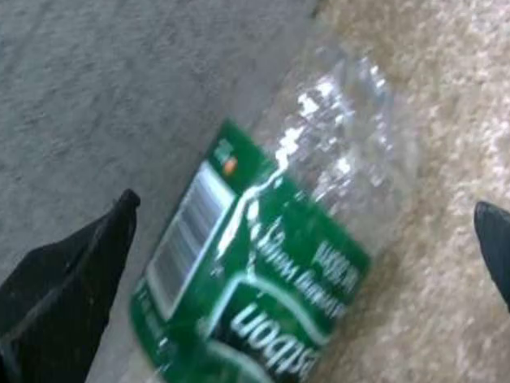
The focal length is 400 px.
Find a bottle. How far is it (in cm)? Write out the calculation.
Position in the image: (289, 207)
Endpoints: (156, 249), (323, 345)
Apparent span = sqrt((323 - 156)**2 + (345 - 249)**2) = 193 px
Physical span ~ 5.3 cm
Distance from the camera = focal length * physical span / apparent span = 400 * 5.3 / 193 = 11.0 cm
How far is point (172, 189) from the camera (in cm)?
16.5
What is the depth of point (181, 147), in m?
0.160
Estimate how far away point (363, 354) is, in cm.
14.4
